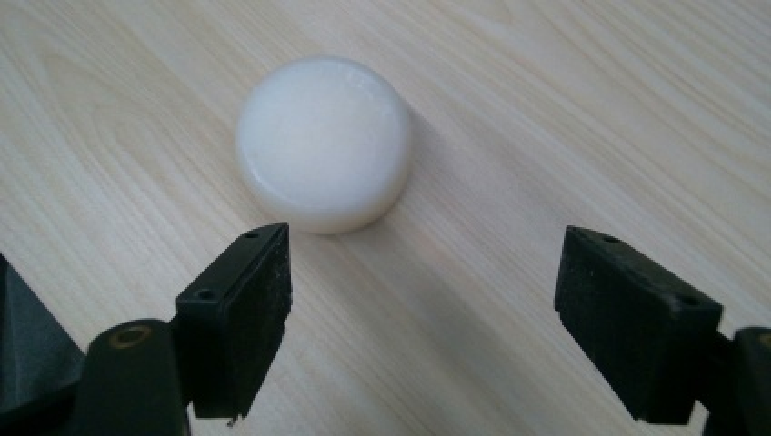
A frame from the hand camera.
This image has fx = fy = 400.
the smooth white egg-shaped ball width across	6.1 cm
